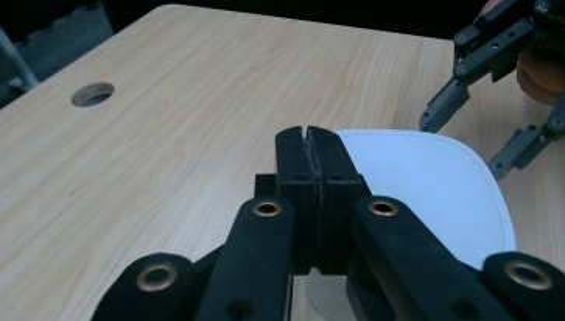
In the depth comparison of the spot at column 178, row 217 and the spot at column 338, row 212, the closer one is the spot at column 338, row 212.
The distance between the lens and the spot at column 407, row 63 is 40.6 cm.
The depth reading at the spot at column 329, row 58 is 42.3 cm.
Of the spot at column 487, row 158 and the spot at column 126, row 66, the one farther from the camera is the spot at column 126, row 66.
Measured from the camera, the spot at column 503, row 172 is 19.5 cm away.
